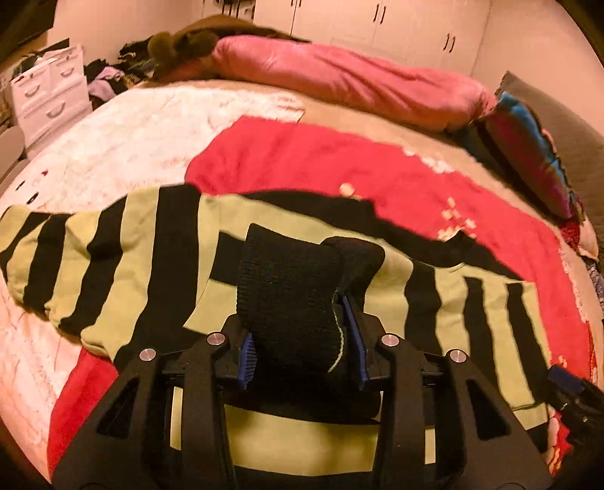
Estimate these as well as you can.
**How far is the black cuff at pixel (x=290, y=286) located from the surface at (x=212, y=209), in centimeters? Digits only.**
12.7

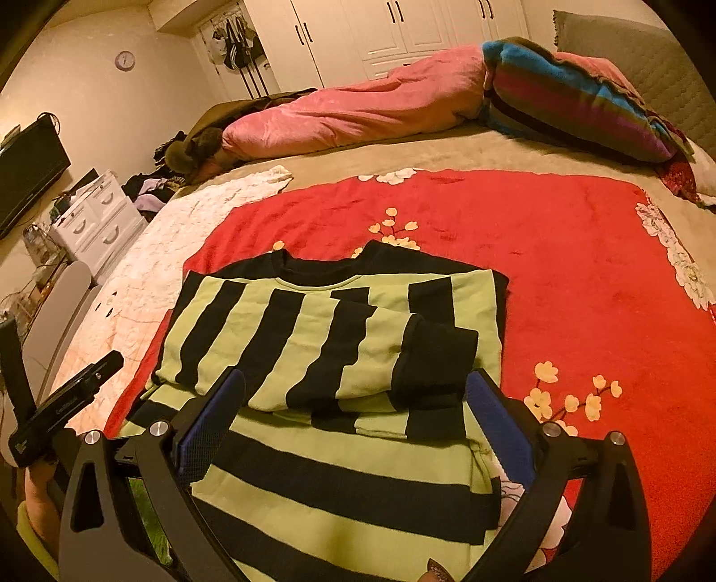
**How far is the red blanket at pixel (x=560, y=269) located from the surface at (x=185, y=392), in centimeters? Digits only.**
45.7

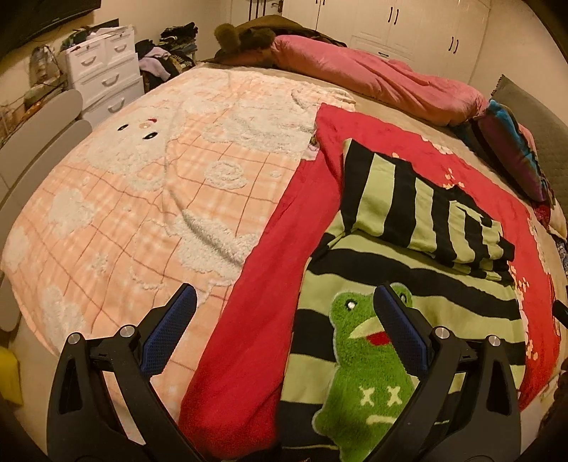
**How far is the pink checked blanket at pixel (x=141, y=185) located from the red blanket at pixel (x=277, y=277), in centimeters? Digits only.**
25.6

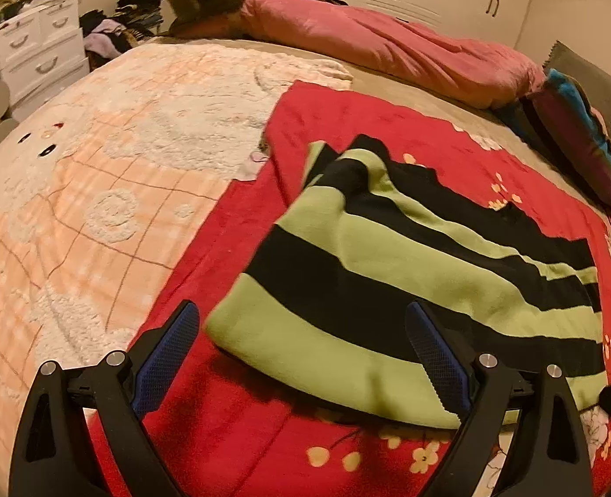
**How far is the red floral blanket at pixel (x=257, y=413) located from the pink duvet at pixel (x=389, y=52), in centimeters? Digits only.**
75.0

